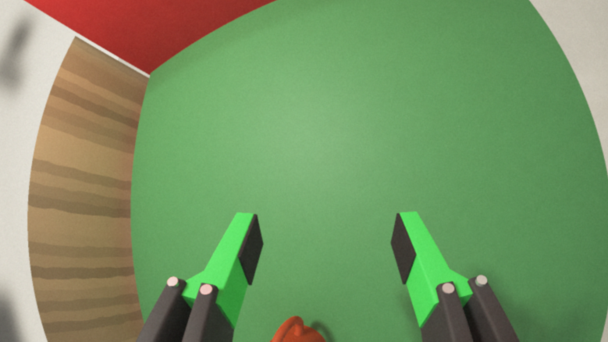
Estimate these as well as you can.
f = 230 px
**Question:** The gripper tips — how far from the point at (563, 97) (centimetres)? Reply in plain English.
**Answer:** Distance from the claw tips to the point at (563, 97) is estimated at 36.5 cm.

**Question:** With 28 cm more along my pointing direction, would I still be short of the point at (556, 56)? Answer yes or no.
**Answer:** no

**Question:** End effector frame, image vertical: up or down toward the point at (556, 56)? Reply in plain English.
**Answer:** In image space, the end effector points at the point at (556, 56) after moving up.

